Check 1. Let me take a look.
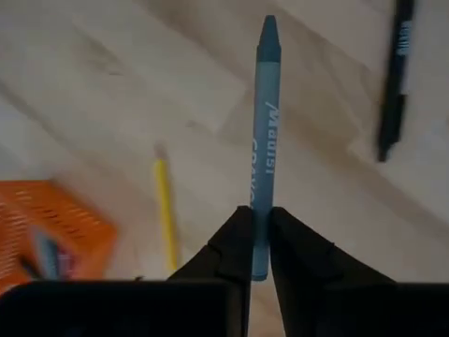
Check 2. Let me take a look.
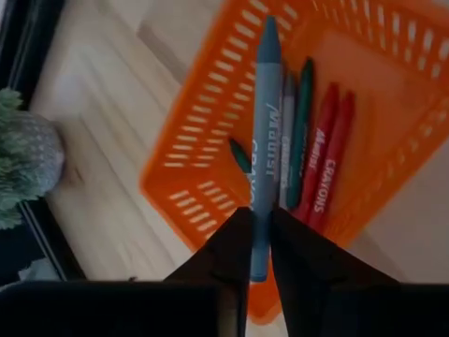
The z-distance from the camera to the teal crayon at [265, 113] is 9.7 centimetres.
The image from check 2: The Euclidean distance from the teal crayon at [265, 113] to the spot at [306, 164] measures 9.5 centimetres.
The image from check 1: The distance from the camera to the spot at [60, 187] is 28.2 centimetres.
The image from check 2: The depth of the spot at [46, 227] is 37.4 centimetres.
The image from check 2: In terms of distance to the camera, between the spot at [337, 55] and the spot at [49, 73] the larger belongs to the spot at [49, 73].
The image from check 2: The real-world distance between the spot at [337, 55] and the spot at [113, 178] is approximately 23.4 centimetres.
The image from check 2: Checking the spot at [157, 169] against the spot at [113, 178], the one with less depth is the spot at [157, 169].
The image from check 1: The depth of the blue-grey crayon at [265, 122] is 9.9 centimetres.
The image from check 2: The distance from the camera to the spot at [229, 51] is 16.9 centimetres.
